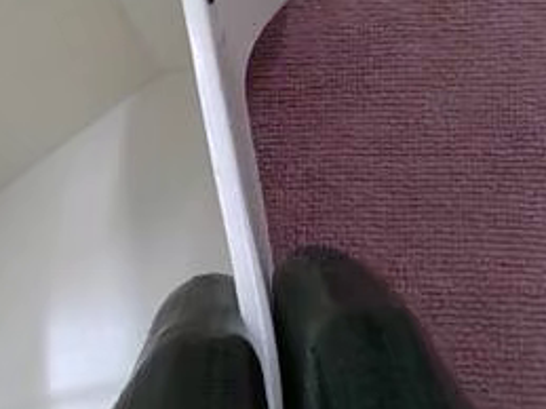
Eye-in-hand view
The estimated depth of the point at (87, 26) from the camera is 14.3 cm.
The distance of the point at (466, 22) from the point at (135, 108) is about 5.9 cm.
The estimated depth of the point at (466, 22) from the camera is 15.1 cm.
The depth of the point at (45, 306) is 14.8 cm.
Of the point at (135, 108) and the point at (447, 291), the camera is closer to the point at (447, 291).
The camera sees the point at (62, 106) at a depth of 15.4 cm.
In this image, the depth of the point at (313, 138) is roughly 14.9 cm.
